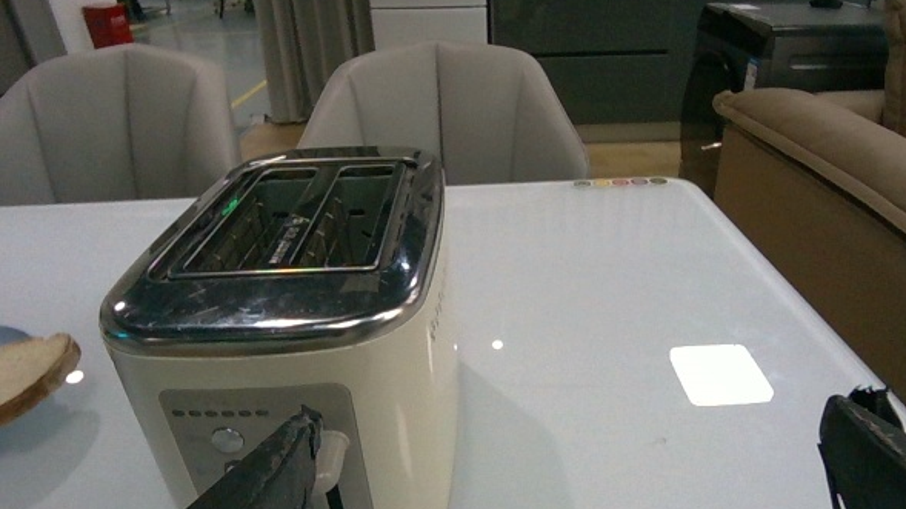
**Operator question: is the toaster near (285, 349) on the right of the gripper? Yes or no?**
No

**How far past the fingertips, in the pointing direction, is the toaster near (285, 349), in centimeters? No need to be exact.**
Roughly 13 cm.

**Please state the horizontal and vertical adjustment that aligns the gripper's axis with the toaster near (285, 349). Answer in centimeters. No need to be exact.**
9 cm left; 8 cm down.

